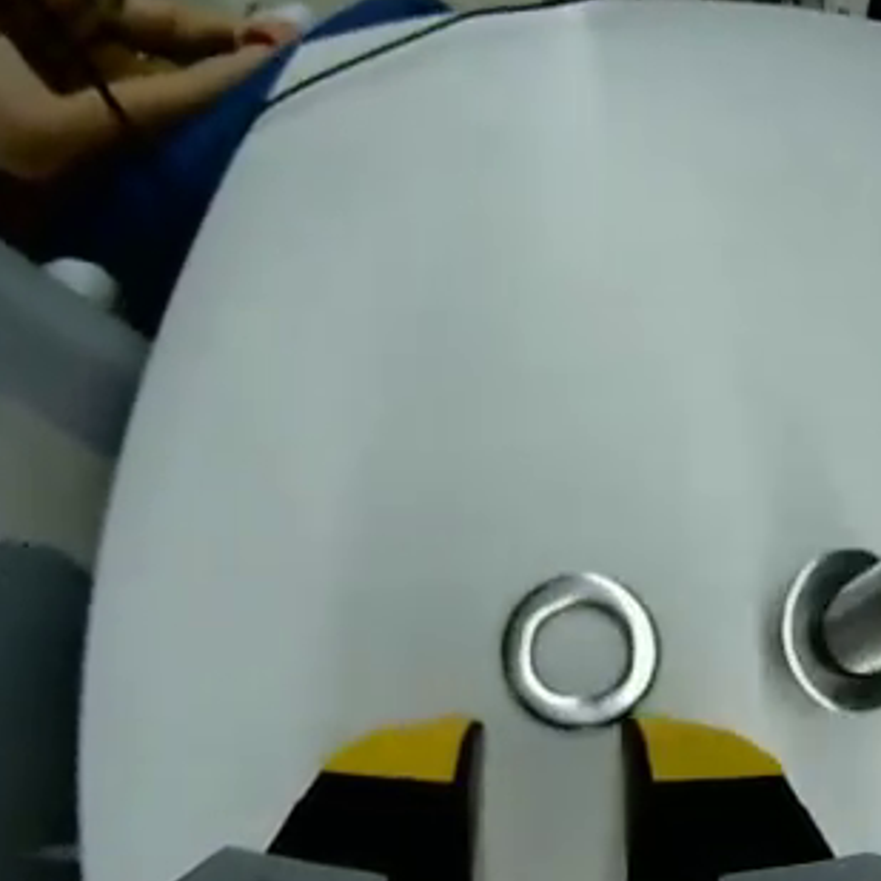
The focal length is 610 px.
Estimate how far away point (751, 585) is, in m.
0.134
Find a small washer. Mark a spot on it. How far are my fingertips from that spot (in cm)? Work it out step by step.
Where the fingertips would meet: pixel (545, 735), depth ≈ 12.5 cm
Small washer: pixel (580, 588), depth ≈ 13.7 cm
Forward = object depth − fingertip depth = 13.7 − 12.5 = 1.2 cm
Right of the fingertips ≈ 0.8 cm
Down from the fingertips ≈ -3.2 cm
Total distance = √(forward² + right² + down²) = √(1.2² + 0.8² + (-3.2)²) = 3.5 cm
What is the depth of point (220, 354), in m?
0.185
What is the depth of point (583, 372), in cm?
16.6
